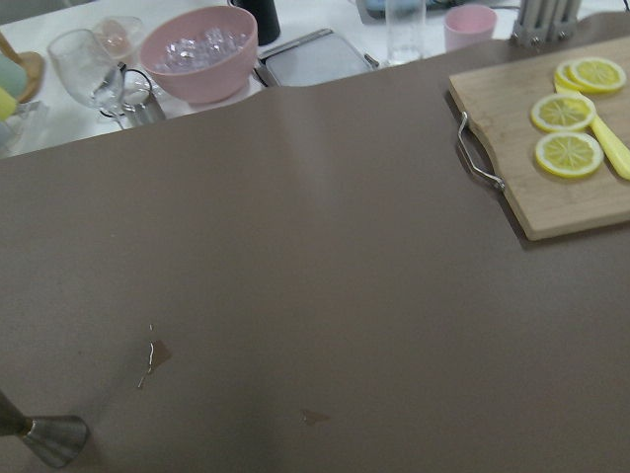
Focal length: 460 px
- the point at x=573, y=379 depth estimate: 13.5 in
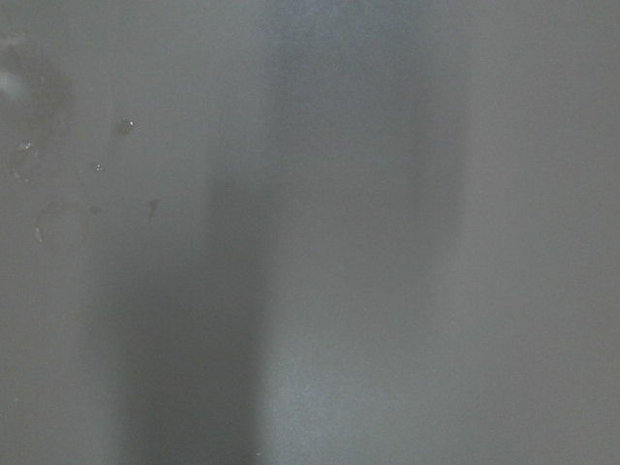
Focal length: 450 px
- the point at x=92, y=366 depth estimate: 11.6 in
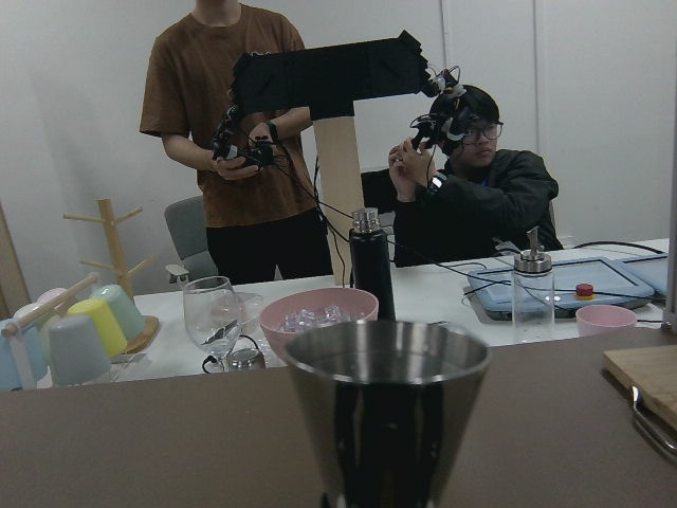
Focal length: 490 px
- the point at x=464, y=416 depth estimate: 7.8 in
